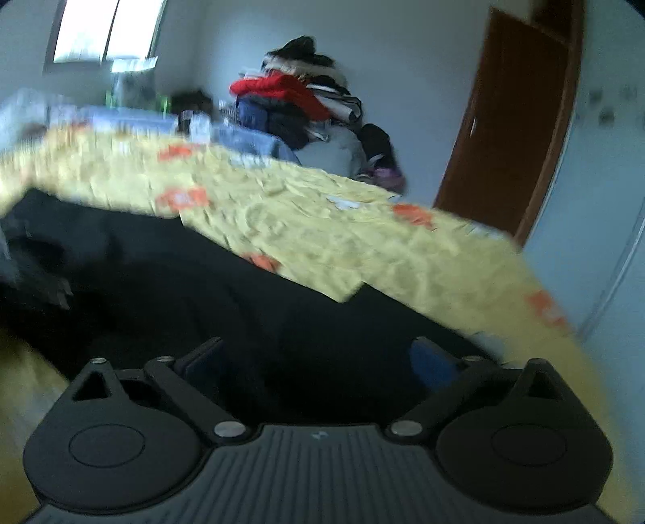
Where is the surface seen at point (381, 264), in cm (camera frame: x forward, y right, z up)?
(37.1, 7.5, 0.9)

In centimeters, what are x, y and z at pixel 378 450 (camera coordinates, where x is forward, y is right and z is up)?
(5.0, 1.1, -3.4)

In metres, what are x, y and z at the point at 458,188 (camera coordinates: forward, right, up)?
(2.168, 1.098, 0.669)

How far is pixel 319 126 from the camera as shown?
6.266ft

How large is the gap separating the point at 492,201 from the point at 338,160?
130.3cm

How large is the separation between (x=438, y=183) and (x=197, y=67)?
8.394ft

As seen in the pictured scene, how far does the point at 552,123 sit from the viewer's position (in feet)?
5.379

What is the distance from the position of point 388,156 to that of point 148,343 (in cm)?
225.2

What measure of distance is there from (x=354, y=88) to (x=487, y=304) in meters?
2.321

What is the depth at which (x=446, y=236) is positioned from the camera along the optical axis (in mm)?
507

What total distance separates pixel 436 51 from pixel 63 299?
8.545ft

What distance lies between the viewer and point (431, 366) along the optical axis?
105 mm

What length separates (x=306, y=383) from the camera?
0.600ft

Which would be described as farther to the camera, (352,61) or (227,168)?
(352,61)

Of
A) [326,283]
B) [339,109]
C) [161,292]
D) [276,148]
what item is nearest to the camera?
[161,292]

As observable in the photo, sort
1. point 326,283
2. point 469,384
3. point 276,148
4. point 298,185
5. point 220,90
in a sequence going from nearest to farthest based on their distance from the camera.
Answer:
point 469,384 < point 326,283 < point 298,185 < point 276,148 < point 220,90

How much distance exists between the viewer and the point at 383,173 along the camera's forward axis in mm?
2081

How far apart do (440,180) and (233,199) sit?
217.5cm

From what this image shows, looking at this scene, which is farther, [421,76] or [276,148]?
[421,76]

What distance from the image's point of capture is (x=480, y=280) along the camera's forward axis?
0.394m

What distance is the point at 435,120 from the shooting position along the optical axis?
2031 mm

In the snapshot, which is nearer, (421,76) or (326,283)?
(326,283)

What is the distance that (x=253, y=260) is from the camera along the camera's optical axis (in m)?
0.315
